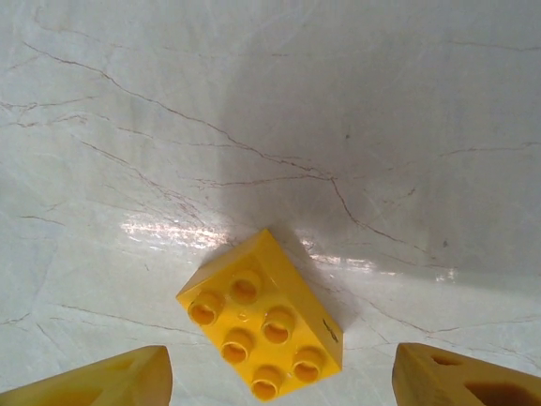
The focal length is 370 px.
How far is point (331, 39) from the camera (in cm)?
9.8
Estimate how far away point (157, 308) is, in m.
0.142
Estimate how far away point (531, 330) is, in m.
0.118
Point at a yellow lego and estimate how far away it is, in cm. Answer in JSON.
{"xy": [248, 299], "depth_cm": 10.3}
